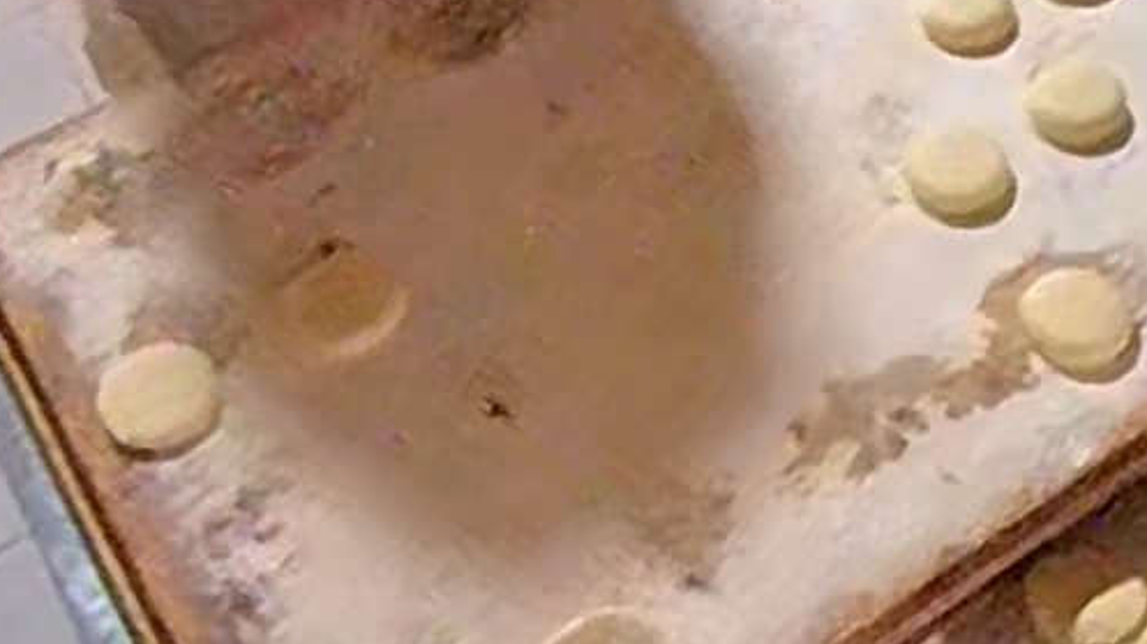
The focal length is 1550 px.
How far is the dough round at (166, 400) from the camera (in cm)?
63.6
